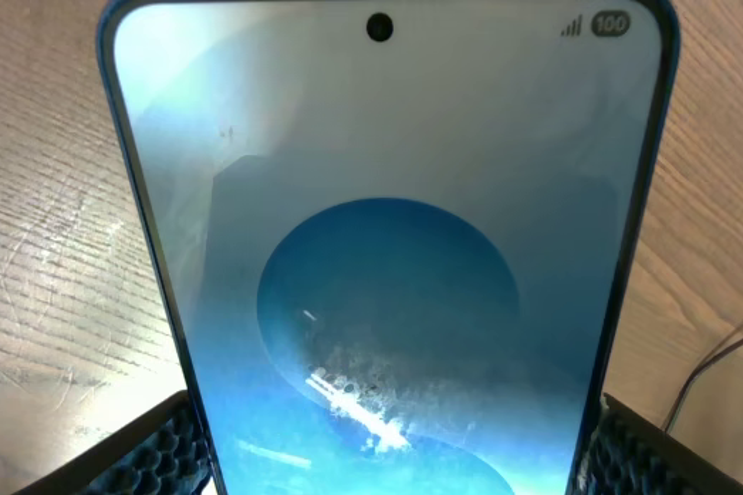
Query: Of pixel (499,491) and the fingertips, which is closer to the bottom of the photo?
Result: Pixel (499,491) is nearer the bottom of the photo than the fingertips.
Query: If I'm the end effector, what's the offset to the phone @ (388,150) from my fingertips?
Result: Looks like 0 mm left, 57 mm up and 6 mm back.
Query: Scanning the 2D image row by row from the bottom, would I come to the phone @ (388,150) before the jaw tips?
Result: No.
